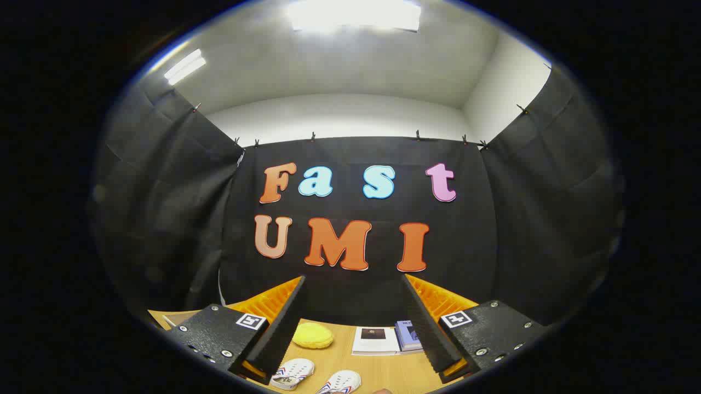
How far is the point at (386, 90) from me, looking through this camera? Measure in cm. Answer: 210.3 cm
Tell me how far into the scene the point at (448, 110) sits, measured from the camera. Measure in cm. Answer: 202.9 cm
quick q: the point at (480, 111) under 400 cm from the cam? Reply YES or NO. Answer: YES
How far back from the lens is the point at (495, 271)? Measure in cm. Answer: 77.1 cm
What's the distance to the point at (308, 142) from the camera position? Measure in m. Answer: 1.417 m
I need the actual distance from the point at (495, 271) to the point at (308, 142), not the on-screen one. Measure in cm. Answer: 176.8 cm
